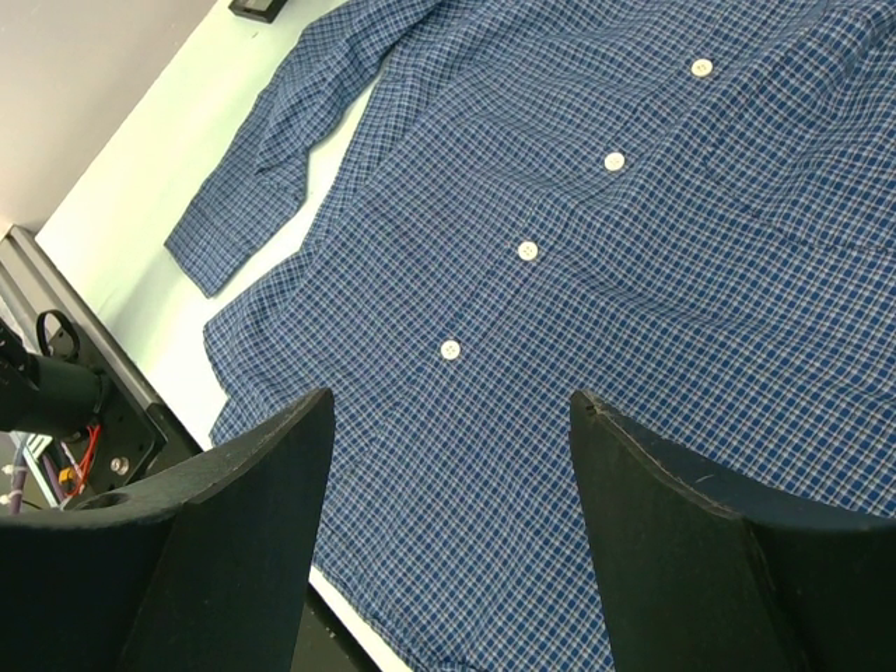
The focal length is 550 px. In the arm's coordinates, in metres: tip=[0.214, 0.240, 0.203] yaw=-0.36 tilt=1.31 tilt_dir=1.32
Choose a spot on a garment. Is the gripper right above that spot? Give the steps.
Garment: pixel (702, 209)
Going straight down, the gripper lands at: (578, 487)
Error right in the image ≈ 0.090 m
Error up in the image ≈ 0.155 m
Image right, in the arm's axes = (cos(yaw), sin(yaw)) = (cos(-0.36), sin(-0.36)) = (0.936, -0.352)
Image up, in the arm's axes = (-sin(yaw), cos(yaw)) = (0.352, 0.936)
Move = error right * image right + error up * image up = 0.090 * (0.936, -0.352) + 0.155 * (0.352, 0.936) = (0.139, 0.113) m
Goal = tip + move = (0.214, 0.240) + (0.139, 0.113) = (0.353, 0.353) m
Length of the move = sqrt(0.139^2 + 0.113^2) = 0.179 m
Lined up (within 0.02 m)? 0.179 >= 0.02, so no
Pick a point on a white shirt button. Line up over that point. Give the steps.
White shirt button: pixel (450, 349)
Going straight down, the gripper lands at: (578, 487)
Error right in the image ≈ -0.076 m
Error up in the image ≈ 0.094 m
Image right, in the arm's axes = (cos(yaw), sin(yaw)) = (cos(-0.36), sin(-0.36)) = (0.936, -0.352)
Image up, in the arm's axes = (-sin(yaw), cos(yaw)) = (0.352, 0.936)
Move = error right * image right + error up * image up = -0.076 * (0.936, -0.352) + 0.094 * (0.352, 0.936) = (-0.038, 0.115) m
Goal = tip + move = (0.214, 0.240) + (-0.038, 0.115) = (0.176, 0.355) m
Length of the move = sqrt((-0.038)^2 + 0.115^2) = 0.121 m
Already lined up (within 0.02 m)? 0.121 >= 0.02, so no
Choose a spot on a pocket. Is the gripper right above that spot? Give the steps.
Pocket: pixel (801, 136)
Going straight down, the gripper lands at: (578, 487)
Error right in the image ≈ 0.150 m
Error up in the image ≈ 0.188 m
Image right, in the arm's axes = (cos(yaw), sin(yaw)) = (cos(-0.36), sin(-0.36)) = (0.936, -0.352)
Image up, in the arm's axes = (-sin(yaw), cos(yaw)) = (0.352, 0.936)
Move = error right * image right + error up * image up = 0.150 * (0.936, -0.352) + 0.188 * (0.352, 0.936) = (0.207, 0.123) m
Goal = tip + move = (0.214, 0.240) + (0.207, 0.123) = (0.421, 0.363) m
Length of the move = sqrt(0.207^2 + 0.123^2) = 0.241 m
Lined up (within 0.02 m)? 0.241 >= 0.02, so no
